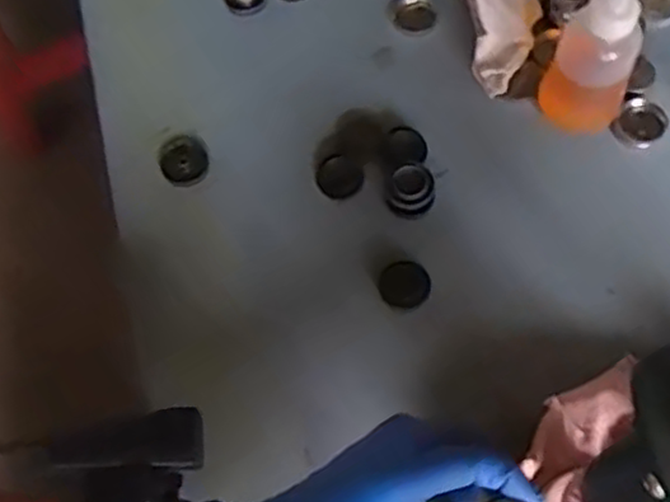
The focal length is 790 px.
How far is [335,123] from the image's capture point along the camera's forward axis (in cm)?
56.1

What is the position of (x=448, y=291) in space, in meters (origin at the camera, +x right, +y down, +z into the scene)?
(0.083, 0.030, 0.569)

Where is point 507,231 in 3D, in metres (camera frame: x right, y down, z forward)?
(0.125, -0.014, 0.563)

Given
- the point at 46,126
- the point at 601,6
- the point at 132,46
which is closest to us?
the point at 601,6

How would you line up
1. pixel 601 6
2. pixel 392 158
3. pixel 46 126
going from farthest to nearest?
pixel 46 126 → pixel 392 158 → pixel 601 6

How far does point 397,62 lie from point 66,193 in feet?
2.955

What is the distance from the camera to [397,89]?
22.44 inches

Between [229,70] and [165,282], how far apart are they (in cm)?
16.8

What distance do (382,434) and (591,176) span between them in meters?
0.256

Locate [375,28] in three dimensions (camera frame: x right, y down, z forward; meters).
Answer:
(0.031, -0.166, 0.592)

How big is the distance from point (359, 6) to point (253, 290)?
232 mm

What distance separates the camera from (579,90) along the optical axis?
544 mm

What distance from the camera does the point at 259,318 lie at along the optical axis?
21.97 inches

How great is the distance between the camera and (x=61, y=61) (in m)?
1.294

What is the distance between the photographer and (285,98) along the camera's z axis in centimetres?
57.8

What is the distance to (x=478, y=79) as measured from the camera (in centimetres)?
56.2

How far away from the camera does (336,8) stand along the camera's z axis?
0.605 m

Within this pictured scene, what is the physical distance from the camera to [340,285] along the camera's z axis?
0.559m

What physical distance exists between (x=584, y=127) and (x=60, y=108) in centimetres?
98.9

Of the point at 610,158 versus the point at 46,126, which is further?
the point at 46,126

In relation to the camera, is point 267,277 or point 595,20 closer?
point 595,20

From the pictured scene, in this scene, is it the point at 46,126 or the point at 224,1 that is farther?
the point at 46,126

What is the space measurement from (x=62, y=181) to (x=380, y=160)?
92.6 cm
